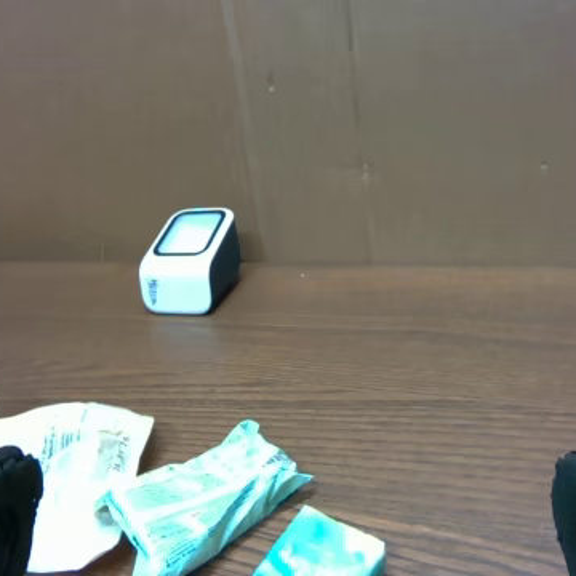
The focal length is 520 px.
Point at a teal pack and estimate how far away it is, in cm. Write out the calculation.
Location: (322, 546)
Edges: (277, 540), (381, 540)
Size in the image = 381 - 277 = 104 px
Real size: about 5.4 cm
Depth = focal length * real size / size in the image = 520 * 5.4 / 104 = 27.0 cm
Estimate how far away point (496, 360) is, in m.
0.435
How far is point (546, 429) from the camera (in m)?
0.357
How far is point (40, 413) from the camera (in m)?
0.347
